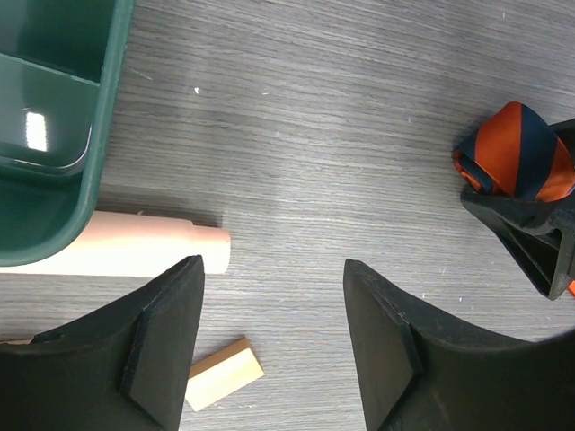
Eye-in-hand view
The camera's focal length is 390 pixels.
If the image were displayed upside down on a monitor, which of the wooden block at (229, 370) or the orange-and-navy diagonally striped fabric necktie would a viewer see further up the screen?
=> the wooden block
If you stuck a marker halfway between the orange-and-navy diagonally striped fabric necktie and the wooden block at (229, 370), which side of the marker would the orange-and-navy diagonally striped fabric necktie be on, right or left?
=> right
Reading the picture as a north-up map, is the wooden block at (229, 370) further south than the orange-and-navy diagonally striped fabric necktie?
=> yes
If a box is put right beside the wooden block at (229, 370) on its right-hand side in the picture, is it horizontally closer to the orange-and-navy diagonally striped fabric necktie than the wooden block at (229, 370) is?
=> yes
